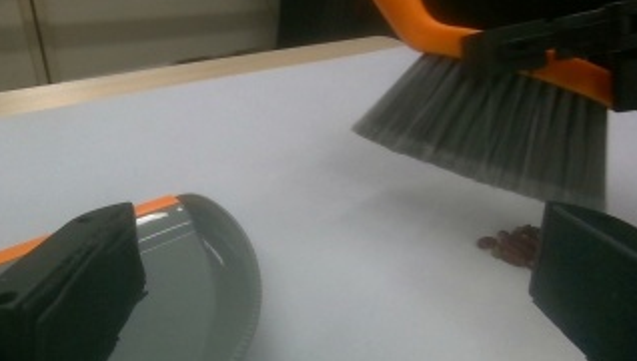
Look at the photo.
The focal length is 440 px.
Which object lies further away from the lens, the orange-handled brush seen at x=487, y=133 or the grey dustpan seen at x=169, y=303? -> the orange-handled brush
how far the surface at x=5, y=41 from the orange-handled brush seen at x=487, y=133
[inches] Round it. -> ~54 in
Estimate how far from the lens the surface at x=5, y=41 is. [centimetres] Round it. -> ~115 cm
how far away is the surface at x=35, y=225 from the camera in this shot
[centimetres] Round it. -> ~24 cm
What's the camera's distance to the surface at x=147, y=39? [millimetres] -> ~1450 mm
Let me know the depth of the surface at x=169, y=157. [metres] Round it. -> ~0.32 m
